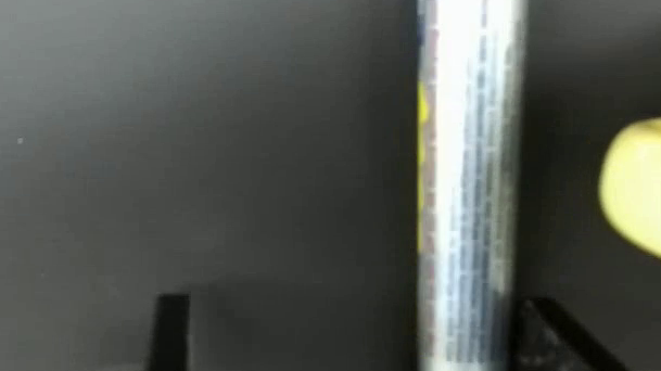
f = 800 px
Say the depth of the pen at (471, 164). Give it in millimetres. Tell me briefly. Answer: Along the camera's viewing axis, the pen at (471, 164) is 151 millimetres out.
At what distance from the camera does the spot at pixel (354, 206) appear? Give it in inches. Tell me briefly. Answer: Measured from the camera, the spot at pixel (354, 206) is 6.7 inches away.
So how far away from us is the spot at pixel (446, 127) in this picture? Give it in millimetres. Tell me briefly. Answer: The range from the camera to the spot at pixel (446, 127) is 151 millimetres.
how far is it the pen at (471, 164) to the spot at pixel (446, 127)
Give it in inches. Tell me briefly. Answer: The distance separating the pen at (471, 164) and the spot at pixel (446, 127) is roughly 0.3 inches.
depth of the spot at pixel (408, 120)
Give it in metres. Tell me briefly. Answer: The estimated depth of the spot at pixel (408, 120) from the camera is 0.167 metres.
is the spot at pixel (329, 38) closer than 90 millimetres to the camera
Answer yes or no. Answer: No.
